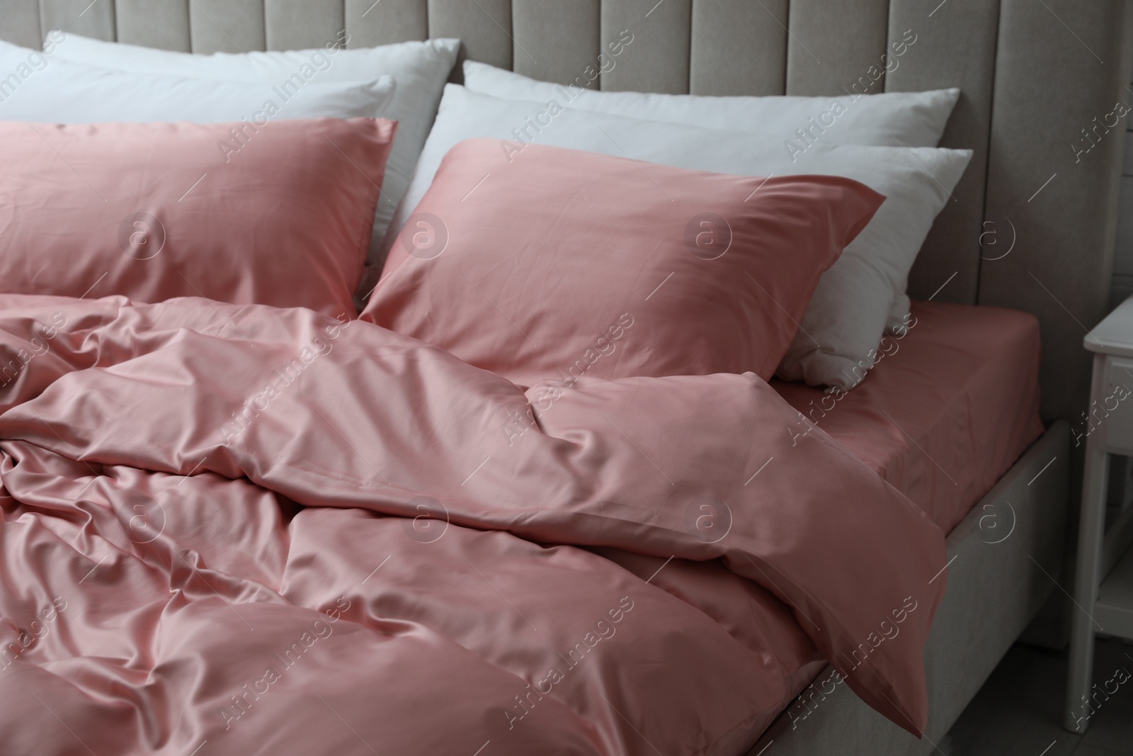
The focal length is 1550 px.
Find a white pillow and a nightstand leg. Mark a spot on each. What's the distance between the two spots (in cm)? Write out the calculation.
White pillow: pixel (740, 152), depth ≈ 204.1 cm
Nightstand leg: pixel (1087, 587), depth ≈ 202.7 cm
Offset in the image plane ≈ 72.6 cm
Depth offset = 204.1 − 202.7 = 1.4 cm
Straight-line distance = √(offset in the image plane² + depth offset²) = √(72.6² + 1.4²) = 72.6 cm
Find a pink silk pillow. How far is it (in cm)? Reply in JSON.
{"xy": [612, 262], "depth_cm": 183.6}
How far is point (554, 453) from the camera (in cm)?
153.7
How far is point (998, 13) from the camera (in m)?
2.10
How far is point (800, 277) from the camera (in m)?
1.88
